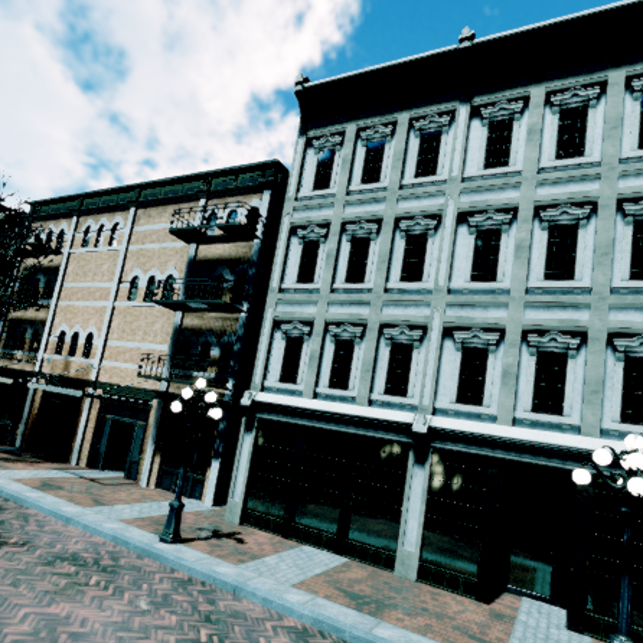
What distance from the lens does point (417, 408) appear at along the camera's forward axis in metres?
11.4

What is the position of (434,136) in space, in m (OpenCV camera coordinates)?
(3.08, -5.04, 13.29)

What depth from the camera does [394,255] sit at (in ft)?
42.0

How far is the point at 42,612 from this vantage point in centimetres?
602

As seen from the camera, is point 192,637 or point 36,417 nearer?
point 192,637

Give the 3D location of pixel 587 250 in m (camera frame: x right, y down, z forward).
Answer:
(5.89, -1.55, 10.72)

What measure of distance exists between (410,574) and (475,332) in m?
5.80

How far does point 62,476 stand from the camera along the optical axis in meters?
14.8

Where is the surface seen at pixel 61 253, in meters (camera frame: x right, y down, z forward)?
(-12.30, -3.18, 21.49)

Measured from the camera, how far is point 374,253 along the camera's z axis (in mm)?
13096

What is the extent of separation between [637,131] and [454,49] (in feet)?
16.2

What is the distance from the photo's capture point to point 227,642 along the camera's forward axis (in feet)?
20.1

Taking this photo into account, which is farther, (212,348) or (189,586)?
(212,348)

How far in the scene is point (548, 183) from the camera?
37.4 feet

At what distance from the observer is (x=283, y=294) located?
13880mm

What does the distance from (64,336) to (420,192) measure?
1661 centimetres

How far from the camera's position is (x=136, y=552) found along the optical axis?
9094mm

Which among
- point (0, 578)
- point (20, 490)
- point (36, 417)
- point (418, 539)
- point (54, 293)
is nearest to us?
point (0, 578)

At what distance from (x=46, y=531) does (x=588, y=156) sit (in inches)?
583

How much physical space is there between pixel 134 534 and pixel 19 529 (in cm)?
234

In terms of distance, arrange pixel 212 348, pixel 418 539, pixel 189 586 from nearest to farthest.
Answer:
pixel 189 586, pixel 418 539, pixel 212 348

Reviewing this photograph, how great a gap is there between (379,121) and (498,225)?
493 cm

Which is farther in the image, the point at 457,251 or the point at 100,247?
the point at 100,247
